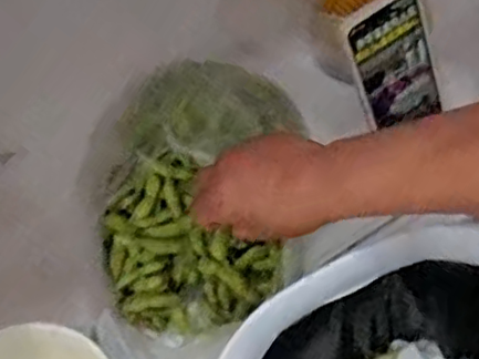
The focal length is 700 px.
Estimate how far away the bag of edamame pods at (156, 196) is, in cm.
62.9
